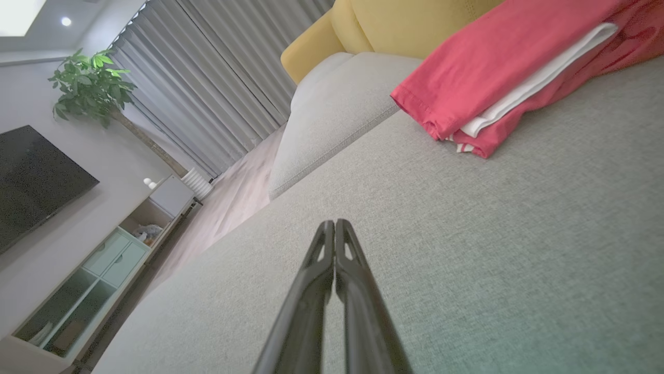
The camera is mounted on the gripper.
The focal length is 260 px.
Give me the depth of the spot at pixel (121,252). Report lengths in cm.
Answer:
196.4 cm
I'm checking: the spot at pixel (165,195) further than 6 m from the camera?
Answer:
nope
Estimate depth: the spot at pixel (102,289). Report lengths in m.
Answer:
1.801 m
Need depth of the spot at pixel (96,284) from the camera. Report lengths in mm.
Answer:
1771 mm
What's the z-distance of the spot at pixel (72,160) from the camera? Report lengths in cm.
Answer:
222.3 cm
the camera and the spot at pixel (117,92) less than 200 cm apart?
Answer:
nope
